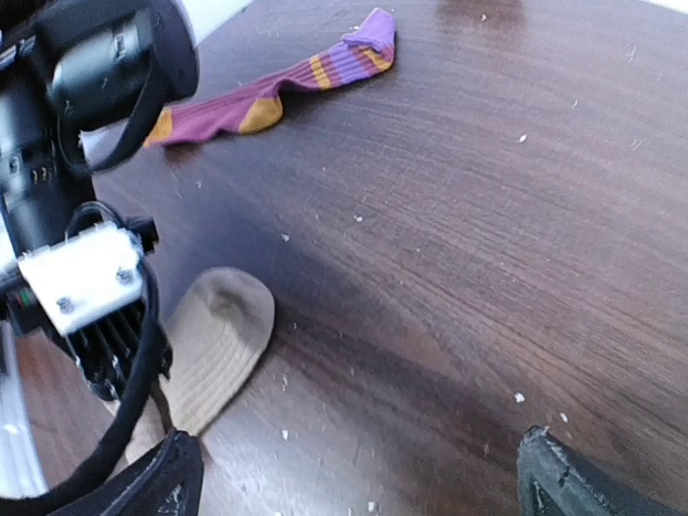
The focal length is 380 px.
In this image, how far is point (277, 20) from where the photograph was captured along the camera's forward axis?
471 millimetres

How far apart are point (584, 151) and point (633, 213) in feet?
0.16

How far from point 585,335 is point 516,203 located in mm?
79

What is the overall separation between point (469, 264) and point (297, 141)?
6.70 inches

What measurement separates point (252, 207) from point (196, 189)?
0.08 meters

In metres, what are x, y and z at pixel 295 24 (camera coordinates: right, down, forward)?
(-0.067, -0.312, 0.434)

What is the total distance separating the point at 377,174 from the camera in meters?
0.23

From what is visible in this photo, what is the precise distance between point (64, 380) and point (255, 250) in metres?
0.22

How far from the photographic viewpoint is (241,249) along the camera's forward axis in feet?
0.79

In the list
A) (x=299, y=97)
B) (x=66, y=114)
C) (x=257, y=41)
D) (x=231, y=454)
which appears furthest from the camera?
(x=257, y=41)

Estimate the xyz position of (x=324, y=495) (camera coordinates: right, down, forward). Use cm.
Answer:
(-0.9, 10.6, 14.5)

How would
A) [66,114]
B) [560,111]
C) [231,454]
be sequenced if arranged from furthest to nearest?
1. [560,111]
2. [231,454]
3. [66,114]

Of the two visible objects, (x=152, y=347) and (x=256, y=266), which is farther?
(x=256, y=266)

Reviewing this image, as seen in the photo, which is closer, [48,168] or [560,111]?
[48,168]

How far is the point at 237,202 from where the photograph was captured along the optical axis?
0.27m

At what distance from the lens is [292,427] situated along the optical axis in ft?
0.55

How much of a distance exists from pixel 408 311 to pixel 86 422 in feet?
0.82

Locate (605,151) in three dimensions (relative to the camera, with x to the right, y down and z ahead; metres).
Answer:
(0.152, -0.062, 0.176)

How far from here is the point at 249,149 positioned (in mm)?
301

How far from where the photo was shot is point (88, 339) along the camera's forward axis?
103mm

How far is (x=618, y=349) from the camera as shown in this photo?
0.13 metres

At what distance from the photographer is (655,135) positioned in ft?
0.55

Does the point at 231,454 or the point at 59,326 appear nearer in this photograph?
the point at 59,326
